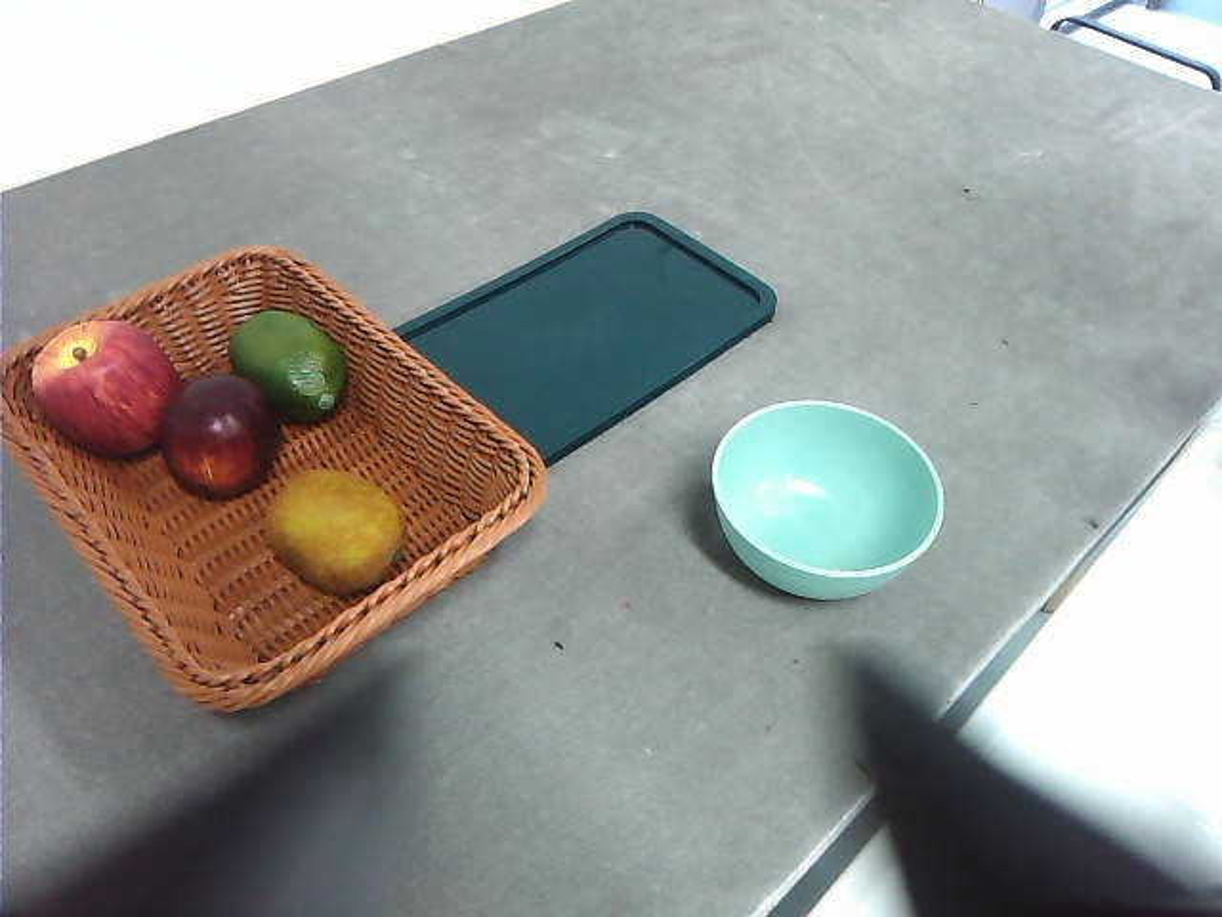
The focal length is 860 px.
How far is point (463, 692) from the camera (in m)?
0.429
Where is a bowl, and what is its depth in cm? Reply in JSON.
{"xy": [831, 497], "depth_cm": 50.7}
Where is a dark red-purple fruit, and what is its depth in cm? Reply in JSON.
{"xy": [220, 432], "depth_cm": 46.0}
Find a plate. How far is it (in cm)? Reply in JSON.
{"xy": [583, 331], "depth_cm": 60.7}
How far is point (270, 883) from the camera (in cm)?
7.6
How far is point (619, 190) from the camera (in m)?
0.738
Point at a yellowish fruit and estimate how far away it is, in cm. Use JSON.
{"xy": [335, 530], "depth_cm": 42.7}
